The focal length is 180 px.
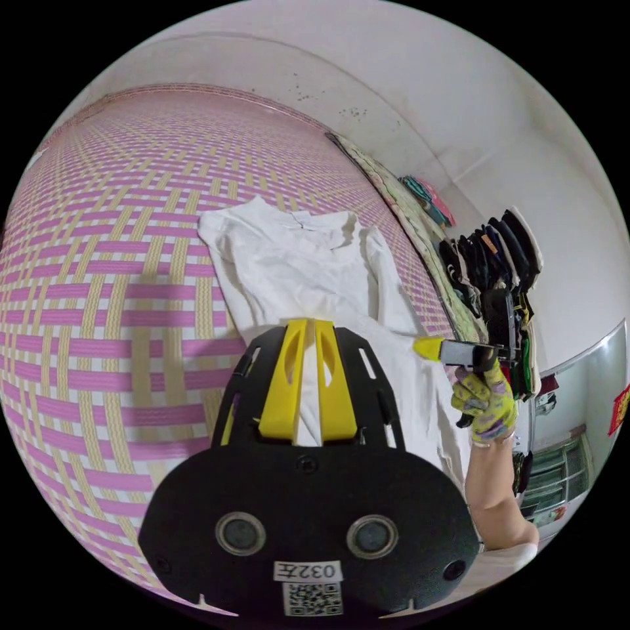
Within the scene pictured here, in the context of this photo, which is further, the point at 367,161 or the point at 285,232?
the point at 367,161

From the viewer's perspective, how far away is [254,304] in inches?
7.08

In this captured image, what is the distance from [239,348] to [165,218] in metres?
0.193

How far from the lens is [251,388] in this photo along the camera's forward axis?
0.249 ft

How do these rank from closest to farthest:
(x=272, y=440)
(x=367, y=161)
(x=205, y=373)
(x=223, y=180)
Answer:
(x=272, y=440), (x=205, y=373), (x=223, y=180), (x=367, y=161)

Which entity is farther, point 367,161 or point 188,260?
point 367,161

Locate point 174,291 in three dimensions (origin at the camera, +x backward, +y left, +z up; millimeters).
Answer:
(-147, 141, 29)

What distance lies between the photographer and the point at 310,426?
0.539 feet

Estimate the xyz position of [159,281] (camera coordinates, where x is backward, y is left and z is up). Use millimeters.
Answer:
(-141, 157, 40)

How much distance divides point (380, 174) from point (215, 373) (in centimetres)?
130.7

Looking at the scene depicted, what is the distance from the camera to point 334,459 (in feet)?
0.157

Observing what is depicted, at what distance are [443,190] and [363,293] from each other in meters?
2.672

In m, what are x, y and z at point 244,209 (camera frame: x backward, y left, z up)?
(-0.230, 0.108, 0.165)

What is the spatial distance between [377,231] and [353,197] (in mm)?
273

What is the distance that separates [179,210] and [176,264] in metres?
0.094

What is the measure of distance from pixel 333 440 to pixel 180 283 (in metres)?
0.191

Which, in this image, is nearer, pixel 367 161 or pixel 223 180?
pixel 223 180

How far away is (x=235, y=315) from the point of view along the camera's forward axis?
17.2 centimetres

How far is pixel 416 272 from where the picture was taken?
571 millimetres

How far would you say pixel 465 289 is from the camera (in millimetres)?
652

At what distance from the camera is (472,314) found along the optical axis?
77.9 centimetres

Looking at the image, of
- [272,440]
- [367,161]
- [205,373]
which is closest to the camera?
[272,440]

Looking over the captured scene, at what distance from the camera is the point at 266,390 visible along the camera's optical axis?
0.247 feet
